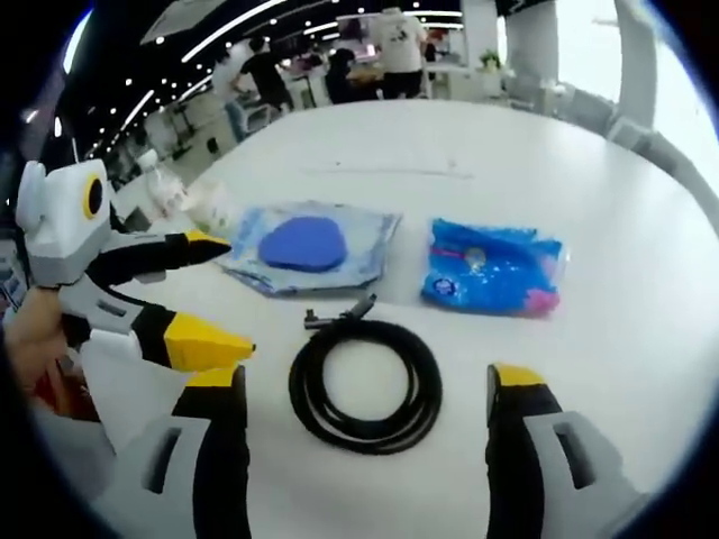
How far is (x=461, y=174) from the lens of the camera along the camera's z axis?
0.32 metres

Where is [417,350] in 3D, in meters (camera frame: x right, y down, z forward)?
(0.039, 0.063, 0.163)

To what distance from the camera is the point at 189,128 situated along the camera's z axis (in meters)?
3.22

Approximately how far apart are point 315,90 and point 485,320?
3785 millimetres

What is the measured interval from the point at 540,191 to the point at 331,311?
0.34 meters

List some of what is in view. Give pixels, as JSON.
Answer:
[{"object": "counter", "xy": [629, 303]}]

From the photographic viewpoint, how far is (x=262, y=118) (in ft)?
7.41

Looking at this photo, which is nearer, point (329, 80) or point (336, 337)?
point (336, 337)

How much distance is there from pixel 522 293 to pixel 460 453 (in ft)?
0.44

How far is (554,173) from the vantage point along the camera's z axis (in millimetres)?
303

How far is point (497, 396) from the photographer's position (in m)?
0.08

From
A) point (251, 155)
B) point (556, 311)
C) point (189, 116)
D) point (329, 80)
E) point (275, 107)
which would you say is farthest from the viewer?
point (189, 116)

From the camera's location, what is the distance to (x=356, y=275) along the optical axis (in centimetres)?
21.0

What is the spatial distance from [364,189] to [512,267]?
8.85 inches

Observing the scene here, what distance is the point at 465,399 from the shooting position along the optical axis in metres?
0.14

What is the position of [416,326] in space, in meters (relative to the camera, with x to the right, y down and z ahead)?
(0.042, 0.049, 0.186)

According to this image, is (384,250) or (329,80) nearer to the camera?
(384,250)

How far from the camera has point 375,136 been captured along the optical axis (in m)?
0.47
